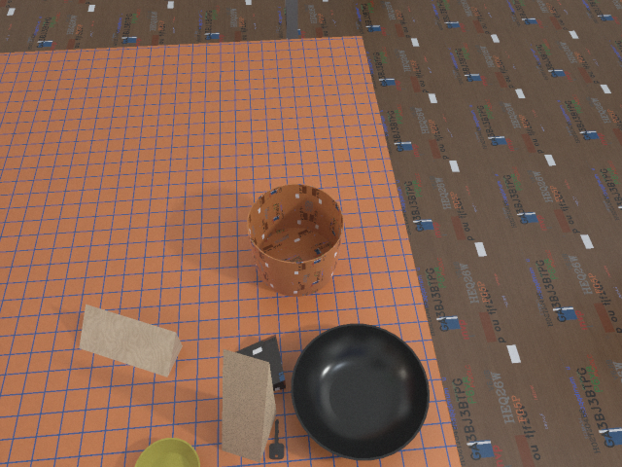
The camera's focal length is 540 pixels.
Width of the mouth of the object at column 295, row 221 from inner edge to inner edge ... 13.9 centimeters
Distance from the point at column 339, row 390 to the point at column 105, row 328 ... 34.8 centimeters
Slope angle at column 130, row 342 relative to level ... 45°
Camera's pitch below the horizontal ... 56°
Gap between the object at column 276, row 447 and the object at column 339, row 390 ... 4.1 centimeters
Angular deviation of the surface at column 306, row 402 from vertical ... 44°
